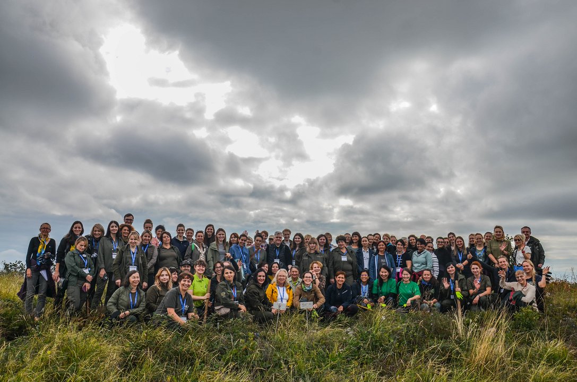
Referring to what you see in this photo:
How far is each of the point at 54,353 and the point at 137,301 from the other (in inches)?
92.2

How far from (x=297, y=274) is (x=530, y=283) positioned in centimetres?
576

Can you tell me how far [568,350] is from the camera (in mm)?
7273

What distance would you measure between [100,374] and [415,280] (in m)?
7.94

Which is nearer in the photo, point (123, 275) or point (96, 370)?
point (96, 370)

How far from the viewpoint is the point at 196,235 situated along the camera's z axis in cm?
1057

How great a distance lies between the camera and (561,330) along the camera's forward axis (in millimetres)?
8602

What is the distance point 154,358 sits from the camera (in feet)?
20.5

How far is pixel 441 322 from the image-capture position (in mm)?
8148

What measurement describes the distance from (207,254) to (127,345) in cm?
405

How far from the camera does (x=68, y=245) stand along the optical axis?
8945 millimetres

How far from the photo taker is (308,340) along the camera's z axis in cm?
722

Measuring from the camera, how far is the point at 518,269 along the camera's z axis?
406 inches

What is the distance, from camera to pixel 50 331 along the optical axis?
657 centimetres

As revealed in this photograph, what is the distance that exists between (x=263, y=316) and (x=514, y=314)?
5.74 meters

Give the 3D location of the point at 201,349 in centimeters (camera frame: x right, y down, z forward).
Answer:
(-144, 263, 646)

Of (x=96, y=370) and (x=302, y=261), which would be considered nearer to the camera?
(x=96, y=370)

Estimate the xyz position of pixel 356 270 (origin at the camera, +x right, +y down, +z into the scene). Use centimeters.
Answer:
(190, 221, 1083)

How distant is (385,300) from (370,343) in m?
3.14

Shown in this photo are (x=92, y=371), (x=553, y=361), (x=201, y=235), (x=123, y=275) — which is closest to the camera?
(x=92, y=371)

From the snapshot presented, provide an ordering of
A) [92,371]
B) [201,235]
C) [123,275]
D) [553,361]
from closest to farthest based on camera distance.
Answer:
[92,371] → [553,361] → [123,275] → [201,235]

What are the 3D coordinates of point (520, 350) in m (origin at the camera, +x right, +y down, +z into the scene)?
(4.30, 2.97, 7.25)

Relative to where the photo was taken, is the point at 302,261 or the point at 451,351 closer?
the point at 451,351
